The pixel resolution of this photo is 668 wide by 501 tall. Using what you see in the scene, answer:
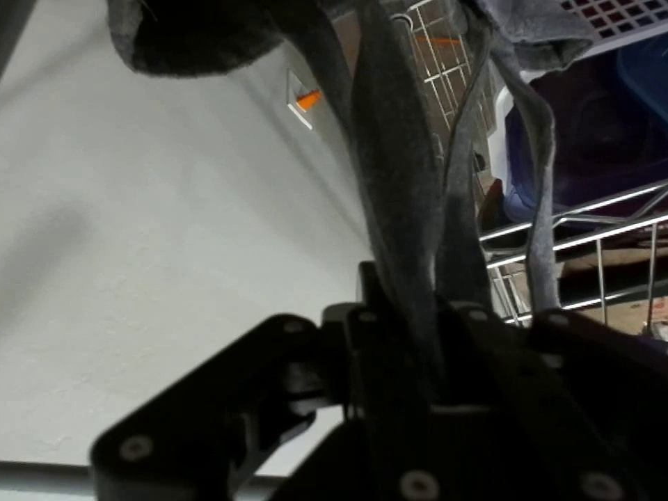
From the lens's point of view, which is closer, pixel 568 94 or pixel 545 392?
pixel 545 392

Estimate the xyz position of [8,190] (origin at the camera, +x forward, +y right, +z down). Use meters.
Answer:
(0.427, -0.285, -0.053)

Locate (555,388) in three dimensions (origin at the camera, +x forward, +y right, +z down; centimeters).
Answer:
(9.8, 4.1, 2.6)

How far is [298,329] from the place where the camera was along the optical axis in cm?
12.1

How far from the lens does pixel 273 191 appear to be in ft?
2.790

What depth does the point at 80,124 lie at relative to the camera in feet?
1.721

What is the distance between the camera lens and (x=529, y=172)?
0.506 meters

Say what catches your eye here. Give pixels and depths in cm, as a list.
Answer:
- dark strap (399,159): 13.7 cm

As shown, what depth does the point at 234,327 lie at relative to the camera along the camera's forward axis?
25.11 inches

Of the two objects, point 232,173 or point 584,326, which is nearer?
point 584,326

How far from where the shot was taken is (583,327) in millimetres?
127

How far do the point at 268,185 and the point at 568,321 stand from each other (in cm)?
74.4

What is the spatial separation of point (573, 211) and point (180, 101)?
557mm

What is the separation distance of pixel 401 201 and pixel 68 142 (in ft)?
1.569

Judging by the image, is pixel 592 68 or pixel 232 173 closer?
pixel 592 68

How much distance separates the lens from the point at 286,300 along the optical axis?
77.3cm

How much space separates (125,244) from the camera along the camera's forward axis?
0.523m

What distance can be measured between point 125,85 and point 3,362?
37.1 cm
